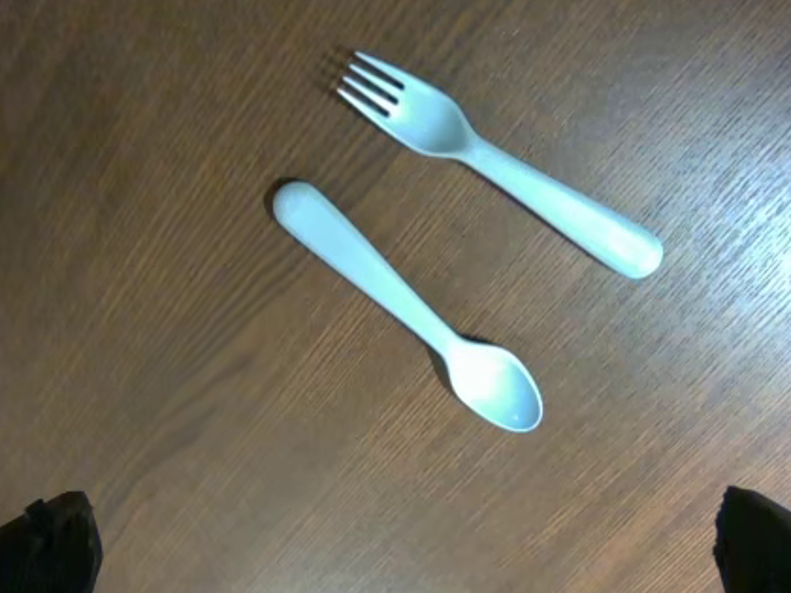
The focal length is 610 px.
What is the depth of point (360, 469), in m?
0.315
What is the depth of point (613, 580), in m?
0.344
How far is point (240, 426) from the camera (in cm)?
30.6
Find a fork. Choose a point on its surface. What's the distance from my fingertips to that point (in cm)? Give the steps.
Where the fingertips would meet: pixel (390, 527), depth ≈ 9.5 cm
Fork: pixel (394, 98), depth ≈ 25.0 cm
Forward = object depth − fingertip depth = 25.0 − 9.5 = 15.5 cm
Right of the fingertips ≈ 0.1 cm
Down from the fingertips ≈ -11.8 cm
Total distance = √(forward² + right² + down²) = √(15.5² + 0.1² + (-11.8)²) = 19.5 cm
